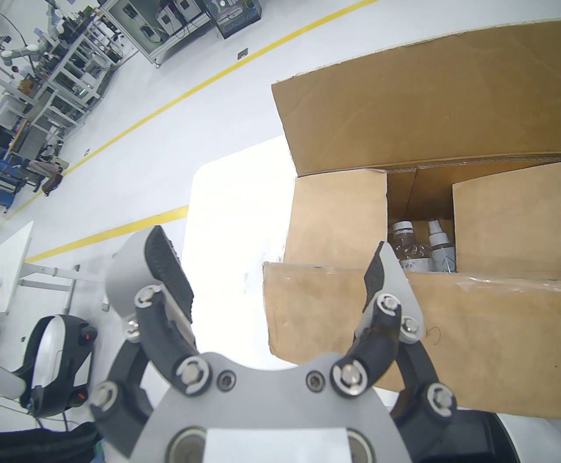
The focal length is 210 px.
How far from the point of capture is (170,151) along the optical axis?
192.4cm

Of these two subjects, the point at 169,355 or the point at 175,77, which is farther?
the point at 175,77

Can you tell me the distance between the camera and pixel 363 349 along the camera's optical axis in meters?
0.067

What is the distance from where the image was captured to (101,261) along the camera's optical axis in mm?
1837

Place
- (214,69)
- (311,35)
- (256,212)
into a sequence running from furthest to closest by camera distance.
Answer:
(214,69)
(311,35)
(256,212)

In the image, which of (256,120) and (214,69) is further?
(214,69)

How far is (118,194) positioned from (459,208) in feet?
8.605

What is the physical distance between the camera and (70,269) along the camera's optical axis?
2050mm

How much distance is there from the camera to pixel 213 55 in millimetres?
2203

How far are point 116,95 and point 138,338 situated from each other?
456.7 cm

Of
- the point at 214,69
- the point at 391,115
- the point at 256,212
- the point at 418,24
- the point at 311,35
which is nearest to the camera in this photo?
the point at 391,115

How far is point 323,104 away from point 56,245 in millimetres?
3470

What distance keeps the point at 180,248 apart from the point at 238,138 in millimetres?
924

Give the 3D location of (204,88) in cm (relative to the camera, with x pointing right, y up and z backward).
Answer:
(-69.3, 144.6, -203.7)

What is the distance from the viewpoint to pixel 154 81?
2.661 m

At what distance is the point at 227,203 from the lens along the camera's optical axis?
57.3cm

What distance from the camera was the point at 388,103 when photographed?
0.702 ft

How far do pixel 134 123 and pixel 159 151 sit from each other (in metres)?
0.945

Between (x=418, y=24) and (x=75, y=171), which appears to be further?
(x=75, y=171)

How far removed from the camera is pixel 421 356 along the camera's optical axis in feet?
0.243

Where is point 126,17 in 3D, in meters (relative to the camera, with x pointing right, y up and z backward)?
(-1.803, 2.641, -2.276)

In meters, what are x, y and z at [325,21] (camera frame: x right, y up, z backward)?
(0.427, 1.738, -1.608)

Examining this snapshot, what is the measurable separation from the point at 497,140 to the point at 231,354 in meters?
0.540
